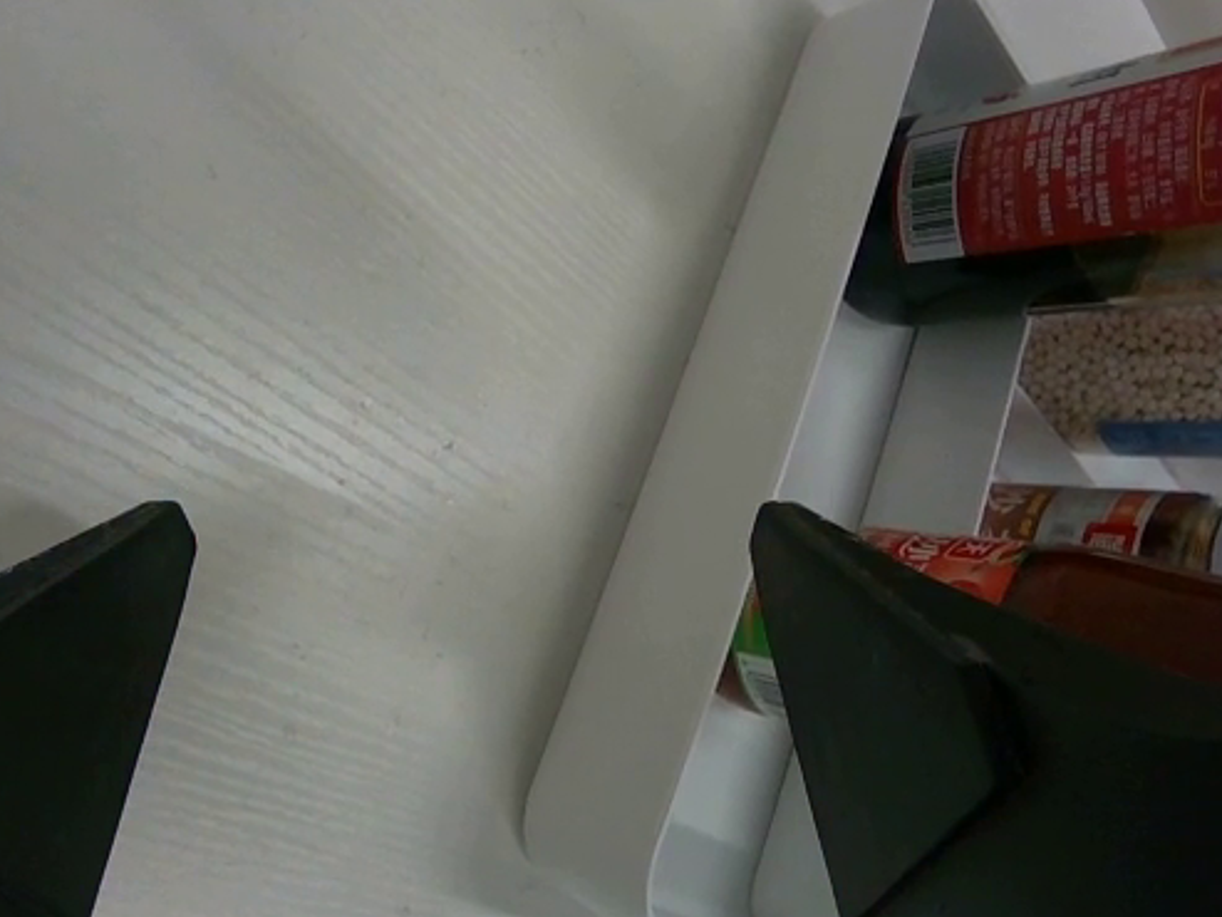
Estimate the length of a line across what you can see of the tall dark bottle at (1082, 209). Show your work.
Actual size ≈ 5.8 cm
Opposite edges: (1068, 79), (1092, 301)
Apparent size = sqrt((1092 - 1068)^2 + (301 - 79)^2) = 223 px
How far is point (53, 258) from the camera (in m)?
0.17
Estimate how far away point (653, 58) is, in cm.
25.8
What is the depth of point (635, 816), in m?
0.20
